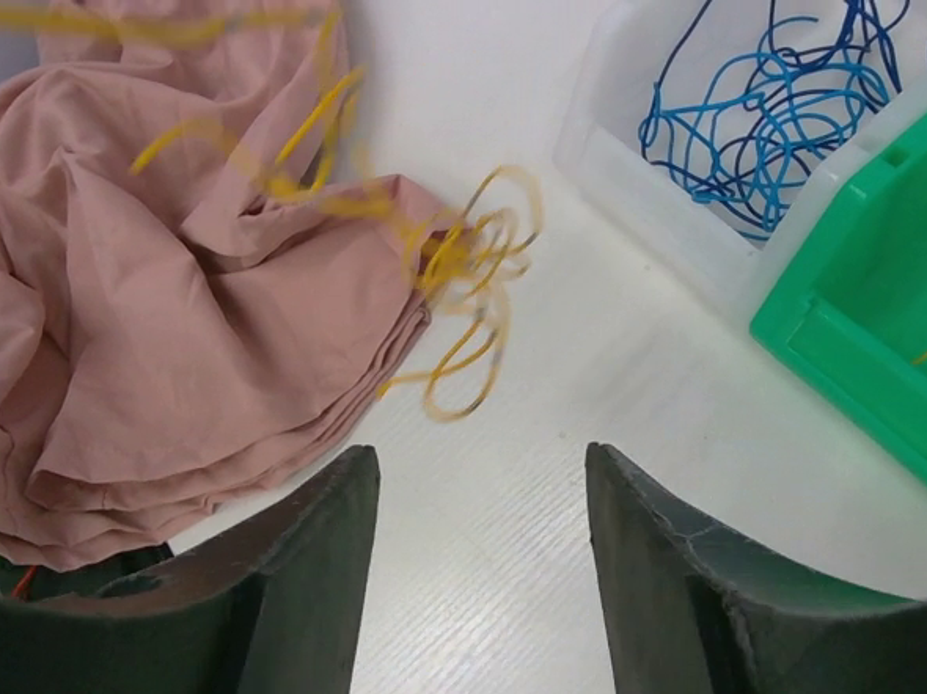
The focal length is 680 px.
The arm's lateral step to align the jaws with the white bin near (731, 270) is 0.095 m right.
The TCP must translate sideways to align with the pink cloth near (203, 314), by 0.142 m left.
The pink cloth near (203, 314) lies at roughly 0.346 m from the camera.
